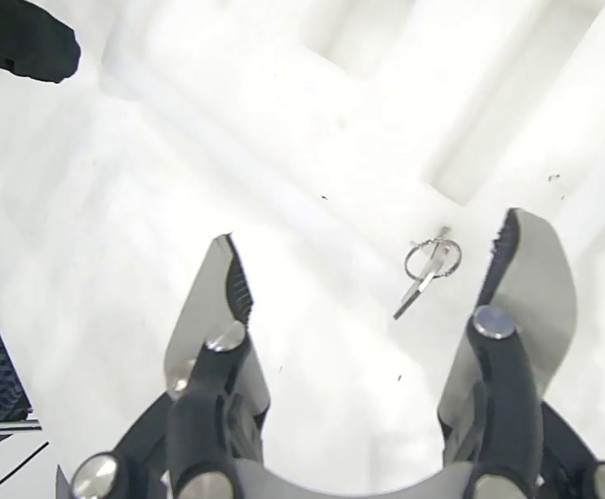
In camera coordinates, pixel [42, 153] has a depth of 402 mm.
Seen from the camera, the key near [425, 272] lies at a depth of 163 mm.
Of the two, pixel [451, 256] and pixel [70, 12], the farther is pixel [70, 12].
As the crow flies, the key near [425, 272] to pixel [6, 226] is 459 mm.
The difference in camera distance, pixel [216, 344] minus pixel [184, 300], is -202 mm.
